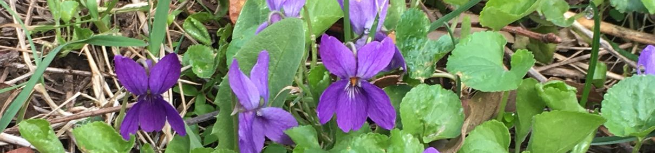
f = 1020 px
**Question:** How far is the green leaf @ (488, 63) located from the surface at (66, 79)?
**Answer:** That's roughly 0.134 meters.

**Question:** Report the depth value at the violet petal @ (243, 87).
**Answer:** Approximately 0.226 meters.

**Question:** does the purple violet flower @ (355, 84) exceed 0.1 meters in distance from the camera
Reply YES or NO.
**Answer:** YES.

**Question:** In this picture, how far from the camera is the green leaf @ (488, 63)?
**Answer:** About 0.256 meters.

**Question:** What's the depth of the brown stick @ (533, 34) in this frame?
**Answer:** That's 0.315 meters.

